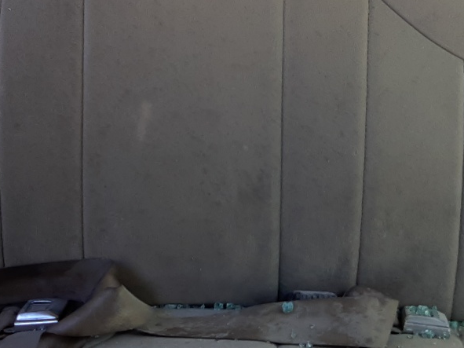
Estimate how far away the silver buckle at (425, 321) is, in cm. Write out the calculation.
Edges: (400, 318), (450, 324)
Actual span ≈ 5.1 cm
Span in the image = sqrt((450 - 400)^2 + (324 - 318)^2) = 50 px
Focal length ≈ 940 px
Distance from the camera = focal length * actual span / span in the image = 940 * 5.1 / 50 = 95.9 cm
